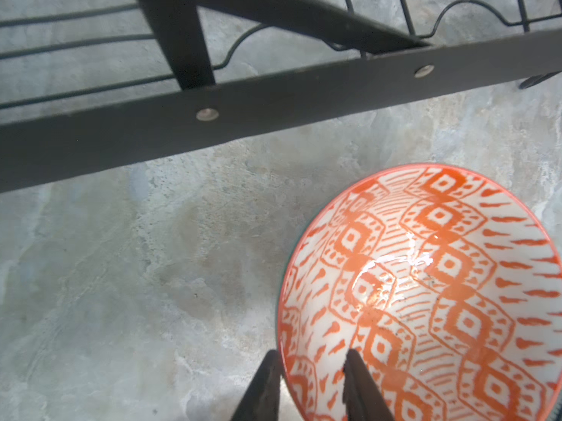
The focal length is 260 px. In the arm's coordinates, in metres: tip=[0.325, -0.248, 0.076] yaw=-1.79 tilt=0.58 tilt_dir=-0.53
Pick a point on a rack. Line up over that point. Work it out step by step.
Rack: at (13, 156)
Going straight down, the gripper lands at: (307, 344)
Offset right in the picture: about -0.102 m
Offset up in the picture: about 0.068 m
Picture right, in the arm's axes = (cos(yaw), sin(yaw)) = (cos(-1.79), sin(-1.79)) = (-0.217, -0.976)
Picture up, in the arm's axes = (-sin(yaw), cos(yaw)) = (0.976, -0.217)
Move = offset right * picture right + offset up * picture up = -0.102 * (-0.217, -0.976) + 0.068 * (0.976, -0.217) = (0.089, 0.085) m
New position = tip + move = (0.325, -0.248) + (0.089, 0.085) = (0.414, -0.163) m
Length of the move = sqrt(0.089^2 + 0.085^2) = 0.123 m
Lined up already (within 0.02 m)? 0.123 >= 0.02, so no
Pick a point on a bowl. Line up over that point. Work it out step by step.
Bowl: at (426, 279)
Going straight down, the gripper lands at: (307, 344)
Offset right in the picture: about 0.071 m
Offset up in the picture: about 0.021 m
Picture right, in the arm's axes = (cos(yaw), sin(yaw)) = (cos(-1.79), sin(-1.79)) = (-0.217, -0.976)
Picture up, in the arm's axes = (-sin(yaw), cos(yaw)) = (0.976, -0.217)
Move = offset right * picture right + offset up * picture up = 0.071 * (-0.217, -0.976) + 0.021 * (0.976, -0.217) = (0.005, -0.074) m
New position = tip + move = (0.325, -0.248) + (0.005, -0.074) = (0.330, -0.322) m
Length of the move = sqrt(0.005^2 + (-0.074)^2) = 0.074 m
Lined up already (within 0.02 m)? 0.074 >= 0.02, so no
